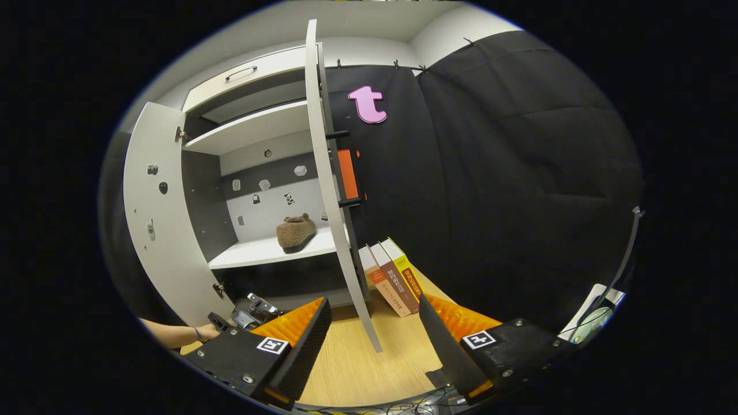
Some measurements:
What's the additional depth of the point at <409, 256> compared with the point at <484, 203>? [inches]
8.9 in

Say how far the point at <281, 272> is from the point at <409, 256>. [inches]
28.8 in

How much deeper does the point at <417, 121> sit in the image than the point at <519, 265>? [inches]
12.3 in

